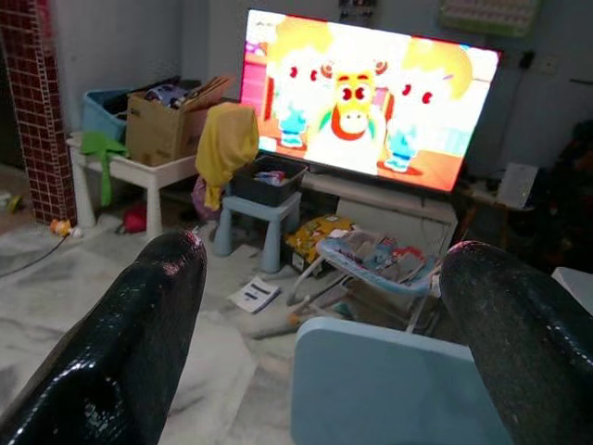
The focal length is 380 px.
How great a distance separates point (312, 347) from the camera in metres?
0.45

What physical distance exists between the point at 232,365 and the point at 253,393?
111mm

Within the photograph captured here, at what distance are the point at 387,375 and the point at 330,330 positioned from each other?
8.8cm

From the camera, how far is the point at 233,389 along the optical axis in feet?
3.44

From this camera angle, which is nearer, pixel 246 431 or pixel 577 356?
pixel 577 356

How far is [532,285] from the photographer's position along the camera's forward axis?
75 mm

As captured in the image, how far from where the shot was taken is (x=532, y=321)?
0.226ft

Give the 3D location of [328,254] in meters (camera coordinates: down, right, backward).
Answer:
(0.098, 0.083, -1.116)

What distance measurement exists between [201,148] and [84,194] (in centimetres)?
57.4

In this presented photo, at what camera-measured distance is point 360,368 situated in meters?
0.45

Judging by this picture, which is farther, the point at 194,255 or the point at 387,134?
the point at 387,134

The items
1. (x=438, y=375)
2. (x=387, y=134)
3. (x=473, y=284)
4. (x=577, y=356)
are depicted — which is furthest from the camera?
(x=387, y=134)

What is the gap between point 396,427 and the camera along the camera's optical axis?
0.47m

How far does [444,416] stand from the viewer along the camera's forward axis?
453 mm

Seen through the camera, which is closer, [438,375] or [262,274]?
[438,375]

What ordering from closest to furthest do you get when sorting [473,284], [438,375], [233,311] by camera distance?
1. [473,284]
2. [438,375]
3. [233,311]

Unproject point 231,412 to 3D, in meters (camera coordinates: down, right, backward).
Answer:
(0.505, -0.184, -0.992)

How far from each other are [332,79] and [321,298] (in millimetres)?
974

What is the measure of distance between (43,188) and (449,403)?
1.67m

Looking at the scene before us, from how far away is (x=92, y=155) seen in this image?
1.45 metres

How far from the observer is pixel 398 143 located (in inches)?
68.14

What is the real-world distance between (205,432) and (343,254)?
0.64m

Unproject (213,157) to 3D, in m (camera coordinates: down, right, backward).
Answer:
(-0.239, -0.323, -1.403)
